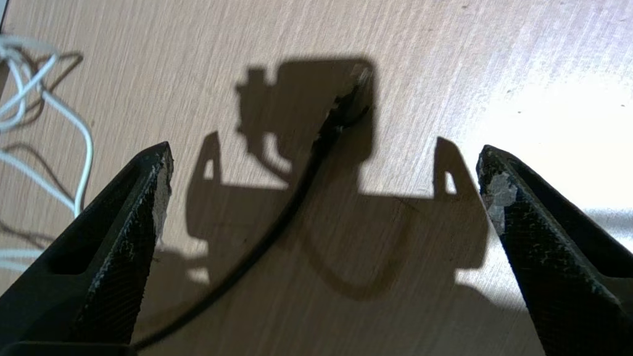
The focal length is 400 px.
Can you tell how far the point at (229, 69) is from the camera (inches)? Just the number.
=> 7.9
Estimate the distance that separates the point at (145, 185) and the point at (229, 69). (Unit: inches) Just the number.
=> 4.8
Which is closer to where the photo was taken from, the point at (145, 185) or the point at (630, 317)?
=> point at (630, 317)
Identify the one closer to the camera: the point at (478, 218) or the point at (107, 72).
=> point at (478, 218)
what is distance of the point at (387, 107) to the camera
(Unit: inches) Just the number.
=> 7.0
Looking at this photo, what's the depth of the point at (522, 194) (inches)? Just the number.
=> 3.9
